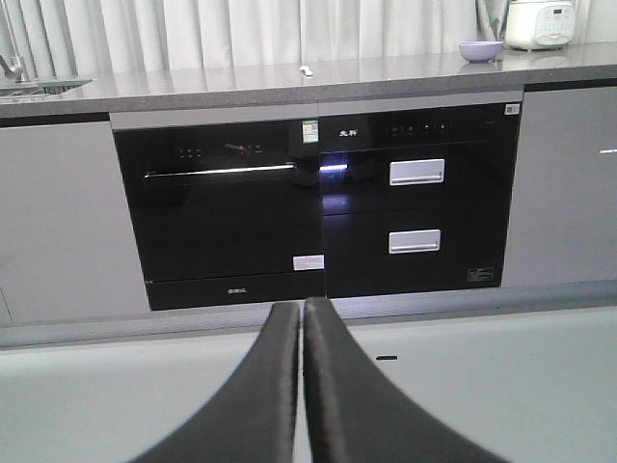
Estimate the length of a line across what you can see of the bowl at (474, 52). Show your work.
Physical size ≈ 11.0 cm
Endpoints: (460, 52), (497, 52)
Apparent size = 497 - 460 = 37 px
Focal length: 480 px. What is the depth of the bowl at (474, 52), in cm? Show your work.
Depth = focal length * physical size / apparent size = 480 * 11.0 / 37 = 142.7 cm
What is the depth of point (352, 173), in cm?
148.8
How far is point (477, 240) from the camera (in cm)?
156.5
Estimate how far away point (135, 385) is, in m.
1.442
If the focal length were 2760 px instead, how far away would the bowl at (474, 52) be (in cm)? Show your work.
Depth = focal length * physical size / apparent size = 2760 * 11.0 / 37 = 820.5 cm
